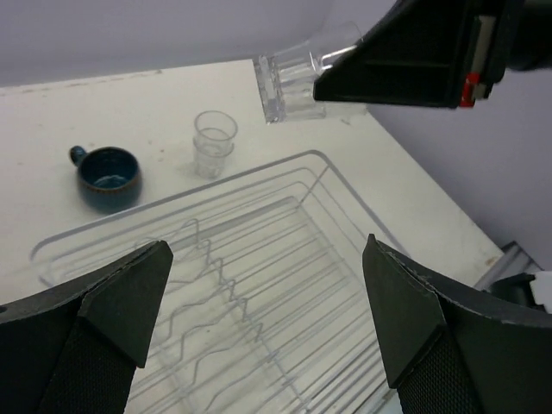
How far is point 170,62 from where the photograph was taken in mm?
727

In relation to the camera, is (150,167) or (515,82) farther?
(515,82)

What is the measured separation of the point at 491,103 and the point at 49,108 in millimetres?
821

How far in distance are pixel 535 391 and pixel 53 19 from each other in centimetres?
71.2

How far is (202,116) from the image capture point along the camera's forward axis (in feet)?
1.658

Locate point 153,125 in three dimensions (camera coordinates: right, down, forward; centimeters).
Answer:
(-22.7, -15.0, 59.7)

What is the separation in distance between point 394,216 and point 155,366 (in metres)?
0.495

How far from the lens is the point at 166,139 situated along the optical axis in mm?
588

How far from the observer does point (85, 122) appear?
55.2 centimetres

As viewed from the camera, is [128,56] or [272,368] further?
[128,56]

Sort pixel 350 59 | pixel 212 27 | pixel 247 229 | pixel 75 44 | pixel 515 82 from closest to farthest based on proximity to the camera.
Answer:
pixel 350 59 → pixel 247 229 → pixel 75 44 → pixel 515 82 → pixel 212 27

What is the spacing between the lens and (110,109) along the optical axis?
0.584 metres

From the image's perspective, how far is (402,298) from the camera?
0.106 metres

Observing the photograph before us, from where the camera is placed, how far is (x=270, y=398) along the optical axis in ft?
1.353

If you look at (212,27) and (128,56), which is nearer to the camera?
(128,56)

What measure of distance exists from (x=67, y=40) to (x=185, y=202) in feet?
1.166

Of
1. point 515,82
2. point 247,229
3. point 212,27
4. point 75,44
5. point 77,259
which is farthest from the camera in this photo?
point 212,27

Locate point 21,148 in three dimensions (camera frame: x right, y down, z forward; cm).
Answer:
(-38.0, -8.9, 48.7)

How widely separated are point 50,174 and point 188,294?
267mm

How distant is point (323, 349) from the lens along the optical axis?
1.539 feet

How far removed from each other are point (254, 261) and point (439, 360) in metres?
0.437

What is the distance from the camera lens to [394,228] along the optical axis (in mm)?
649

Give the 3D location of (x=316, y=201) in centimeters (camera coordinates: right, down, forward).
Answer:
(6.6, -1.5, 62.2)
